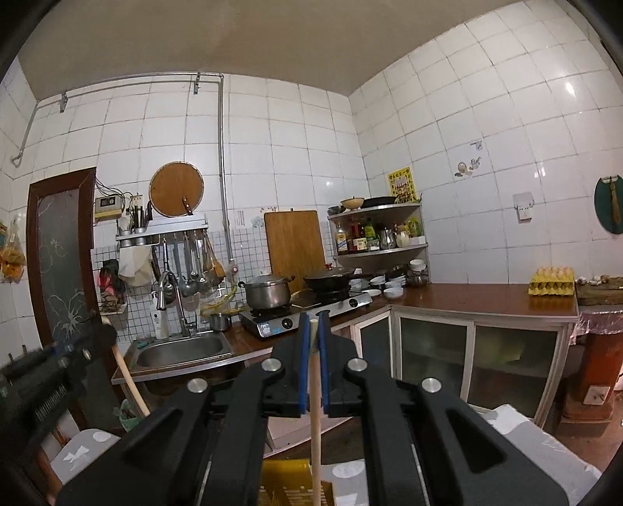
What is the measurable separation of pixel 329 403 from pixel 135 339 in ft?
5.284

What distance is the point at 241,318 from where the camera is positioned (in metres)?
1.347

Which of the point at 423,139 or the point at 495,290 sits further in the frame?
the point at 423,139

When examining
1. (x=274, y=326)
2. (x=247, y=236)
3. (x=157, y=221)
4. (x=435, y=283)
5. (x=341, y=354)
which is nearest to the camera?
(x=341, y=354)

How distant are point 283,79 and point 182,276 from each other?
188.6 centimetres

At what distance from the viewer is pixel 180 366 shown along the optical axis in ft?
2.611

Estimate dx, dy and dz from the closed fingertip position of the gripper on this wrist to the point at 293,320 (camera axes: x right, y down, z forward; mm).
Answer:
(-92, 284, 1015)

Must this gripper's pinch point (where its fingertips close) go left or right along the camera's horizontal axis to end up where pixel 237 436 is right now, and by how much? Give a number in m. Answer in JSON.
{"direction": "left", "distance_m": 0.020}

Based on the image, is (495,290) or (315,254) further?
(315,254)

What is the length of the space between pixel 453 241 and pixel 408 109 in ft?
3.779

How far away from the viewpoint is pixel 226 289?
1447mm

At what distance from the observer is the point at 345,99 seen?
7.103ft

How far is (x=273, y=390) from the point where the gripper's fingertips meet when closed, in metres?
0.062

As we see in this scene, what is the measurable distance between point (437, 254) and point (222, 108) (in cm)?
198.7

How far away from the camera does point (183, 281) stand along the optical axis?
126.2cm

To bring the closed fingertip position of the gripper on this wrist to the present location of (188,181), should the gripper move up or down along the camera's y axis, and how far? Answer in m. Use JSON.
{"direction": "up", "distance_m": 0.512}

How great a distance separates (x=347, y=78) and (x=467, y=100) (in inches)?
46.67

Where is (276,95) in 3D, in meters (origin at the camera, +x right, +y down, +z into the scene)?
(-0.313, -1.398, 1.744)

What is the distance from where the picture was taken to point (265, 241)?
163.6 centimetres

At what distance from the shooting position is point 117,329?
1.071 metres

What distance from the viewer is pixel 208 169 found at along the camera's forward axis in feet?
4.736

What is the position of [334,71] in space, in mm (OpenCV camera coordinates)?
(204, -1690, 1726)

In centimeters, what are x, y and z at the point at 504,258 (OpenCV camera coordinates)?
(126.2, 2.1, 120.6)

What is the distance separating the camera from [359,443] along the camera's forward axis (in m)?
1.015

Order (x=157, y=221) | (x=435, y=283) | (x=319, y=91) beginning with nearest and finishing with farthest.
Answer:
(x=157, y=221) < (x=435, y=283) < (x=319, y=91)

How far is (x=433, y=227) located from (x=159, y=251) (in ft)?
6.262

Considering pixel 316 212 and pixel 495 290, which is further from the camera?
pixel 316 212
